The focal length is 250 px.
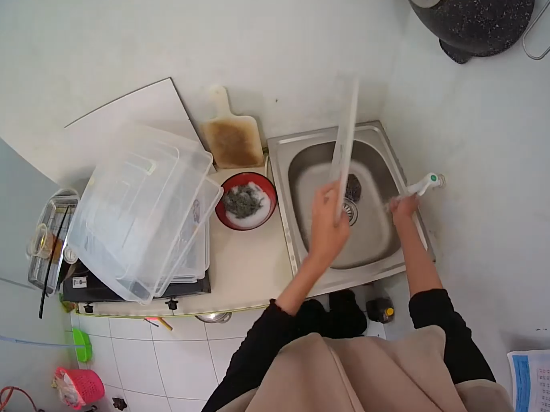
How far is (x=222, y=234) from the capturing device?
0.736 meters

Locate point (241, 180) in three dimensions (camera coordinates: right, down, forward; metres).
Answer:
(-0.103, -0.076, 0.743)

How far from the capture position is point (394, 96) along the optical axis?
60.3 cm

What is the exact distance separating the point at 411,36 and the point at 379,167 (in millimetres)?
430

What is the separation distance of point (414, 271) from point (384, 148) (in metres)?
0.471

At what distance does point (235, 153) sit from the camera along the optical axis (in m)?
0.754

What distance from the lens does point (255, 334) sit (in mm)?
381

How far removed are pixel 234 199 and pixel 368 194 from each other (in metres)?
0.445

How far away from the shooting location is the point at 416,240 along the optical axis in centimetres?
44.9

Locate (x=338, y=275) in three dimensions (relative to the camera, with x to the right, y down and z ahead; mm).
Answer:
(190, 212, 715)

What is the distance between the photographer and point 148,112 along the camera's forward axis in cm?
59.8

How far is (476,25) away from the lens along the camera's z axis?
0.570ft

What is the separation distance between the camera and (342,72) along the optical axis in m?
0.602

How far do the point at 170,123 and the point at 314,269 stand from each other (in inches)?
20.79

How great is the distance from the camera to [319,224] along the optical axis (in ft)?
1.305

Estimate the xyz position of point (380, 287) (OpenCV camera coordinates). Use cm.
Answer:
(53.0, 42.5, 113.3)
